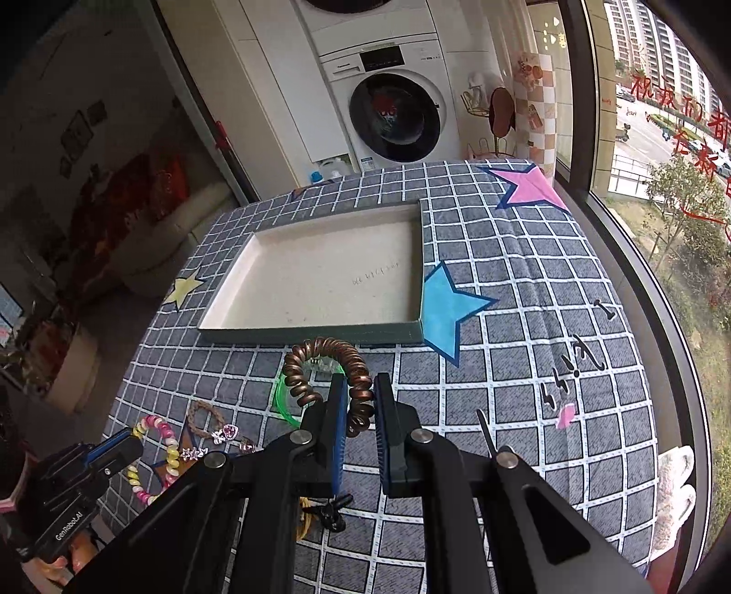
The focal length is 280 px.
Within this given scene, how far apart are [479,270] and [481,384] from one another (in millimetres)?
141

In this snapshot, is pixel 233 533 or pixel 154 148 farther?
pixel 154 148

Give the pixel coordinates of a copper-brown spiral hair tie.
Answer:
(320, 352)

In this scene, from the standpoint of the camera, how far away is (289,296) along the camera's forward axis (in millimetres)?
362

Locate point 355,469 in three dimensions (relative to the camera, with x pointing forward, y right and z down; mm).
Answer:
(210, -2, 132)

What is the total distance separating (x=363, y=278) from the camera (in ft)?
1.116

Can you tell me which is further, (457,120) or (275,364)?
(457,120)

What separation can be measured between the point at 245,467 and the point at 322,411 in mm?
34

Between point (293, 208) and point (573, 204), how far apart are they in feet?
3.682

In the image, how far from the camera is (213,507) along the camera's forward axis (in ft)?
0.160

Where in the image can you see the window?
(663,229)

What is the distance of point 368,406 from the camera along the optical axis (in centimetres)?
11.6

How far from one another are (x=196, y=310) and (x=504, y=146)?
1464mm

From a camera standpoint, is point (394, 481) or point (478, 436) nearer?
point (394, 481)

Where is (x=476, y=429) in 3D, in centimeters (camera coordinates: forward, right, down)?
(20.0, 9.7, 9.6)

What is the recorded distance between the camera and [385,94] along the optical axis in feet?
3.342

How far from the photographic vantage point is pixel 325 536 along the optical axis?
177mm

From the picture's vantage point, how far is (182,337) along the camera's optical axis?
390 millimetres

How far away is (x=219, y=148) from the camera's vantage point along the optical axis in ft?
3.535
